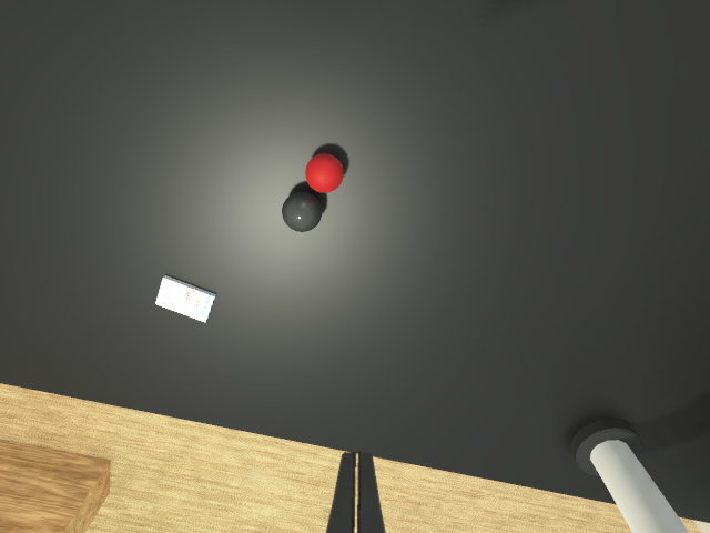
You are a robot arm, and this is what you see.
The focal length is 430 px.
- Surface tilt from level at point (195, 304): 0°
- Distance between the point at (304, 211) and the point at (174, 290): 20.1 centimetres
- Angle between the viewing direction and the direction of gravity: 23°
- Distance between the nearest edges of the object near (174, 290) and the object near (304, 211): 13.8 centimetres
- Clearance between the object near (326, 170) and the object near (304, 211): 0.7 centimetres
